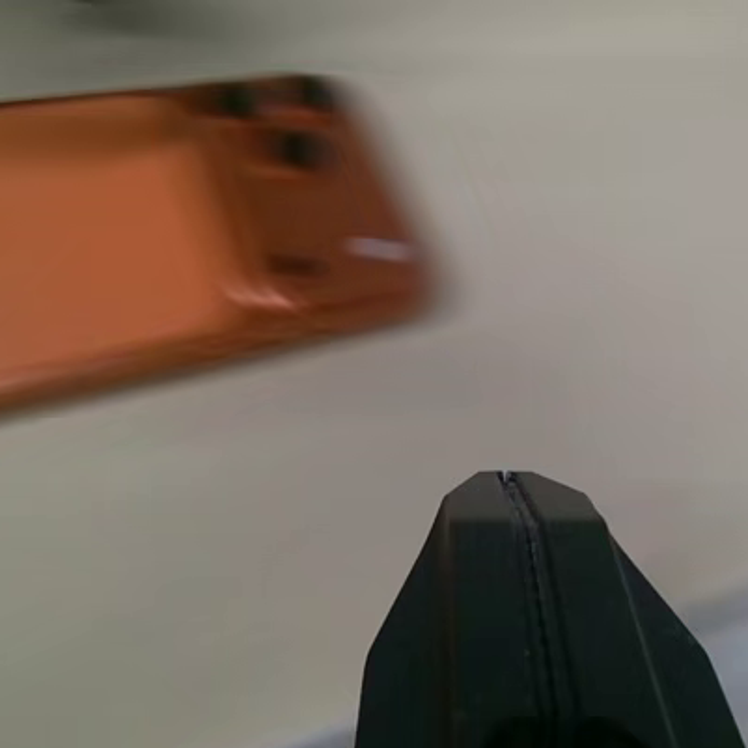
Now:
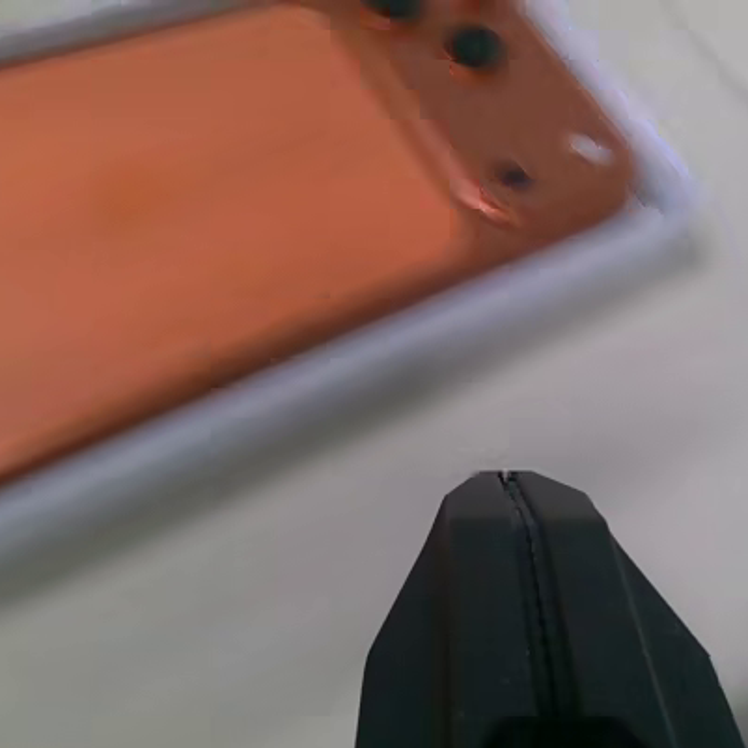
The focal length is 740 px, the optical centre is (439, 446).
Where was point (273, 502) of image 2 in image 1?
out of view
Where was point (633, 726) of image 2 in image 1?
on the gripper
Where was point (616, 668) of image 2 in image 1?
on the gripper
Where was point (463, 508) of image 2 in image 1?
on the gripper
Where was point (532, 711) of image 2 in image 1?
on the gripper
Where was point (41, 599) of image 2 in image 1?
out of view
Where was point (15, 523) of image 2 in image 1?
out of view
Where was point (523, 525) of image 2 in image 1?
on the gripper
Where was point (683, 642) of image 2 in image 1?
on the gripper
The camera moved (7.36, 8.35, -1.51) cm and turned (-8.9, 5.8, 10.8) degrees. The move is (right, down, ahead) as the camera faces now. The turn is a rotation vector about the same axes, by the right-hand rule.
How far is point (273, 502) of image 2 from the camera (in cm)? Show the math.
Same point in image 1: out of view, so can't triangulate
Depth ≈ 15.3 cm
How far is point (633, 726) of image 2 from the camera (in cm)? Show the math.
Same point in image 1: it moves with the camera, so can't triangulate
Depth ≈ 5.7 cm
